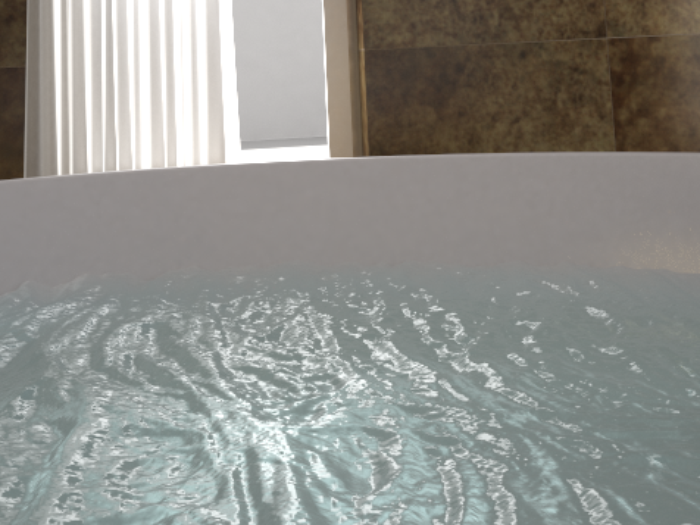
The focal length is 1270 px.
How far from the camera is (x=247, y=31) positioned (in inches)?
224

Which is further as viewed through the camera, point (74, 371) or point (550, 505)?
point (74, 371)

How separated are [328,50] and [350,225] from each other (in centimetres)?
155

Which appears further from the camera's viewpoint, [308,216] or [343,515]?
[308,216]

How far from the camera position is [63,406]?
1.15 m

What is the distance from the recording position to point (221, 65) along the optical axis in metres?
3.12

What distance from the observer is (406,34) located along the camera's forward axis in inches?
126

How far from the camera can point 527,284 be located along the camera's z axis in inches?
62.5

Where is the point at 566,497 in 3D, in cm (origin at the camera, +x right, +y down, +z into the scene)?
(14, 14, 90)

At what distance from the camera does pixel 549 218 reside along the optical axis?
1.74 meters

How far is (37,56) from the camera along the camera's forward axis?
10.0 feet

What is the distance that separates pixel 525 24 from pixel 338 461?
241cm

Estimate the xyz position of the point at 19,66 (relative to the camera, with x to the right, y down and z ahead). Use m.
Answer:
(-0.80, -0.46, 3.11)

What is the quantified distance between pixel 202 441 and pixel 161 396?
161 mm

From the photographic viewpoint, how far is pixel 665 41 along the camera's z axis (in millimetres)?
3293

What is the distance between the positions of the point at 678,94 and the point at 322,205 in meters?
1.76

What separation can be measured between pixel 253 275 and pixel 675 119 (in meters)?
1.89

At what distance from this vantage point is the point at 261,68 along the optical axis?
5727mm

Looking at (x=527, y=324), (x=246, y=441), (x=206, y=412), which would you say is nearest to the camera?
(x=246, y=441)

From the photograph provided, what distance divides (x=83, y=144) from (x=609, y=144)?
132cm

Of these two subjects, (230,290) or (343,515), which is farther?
(230,290)

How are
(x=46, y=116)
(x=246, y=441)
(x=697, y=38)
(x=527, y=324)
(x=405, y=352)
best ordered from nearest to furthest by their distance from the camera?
(x=246, y=441), (x=405, y=352), (x=527, y=324), (x=46, y=116), (x=697, y=38)

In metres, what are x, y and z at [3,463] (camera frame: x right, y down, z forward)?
(-0.25, 0.14, 1.00)
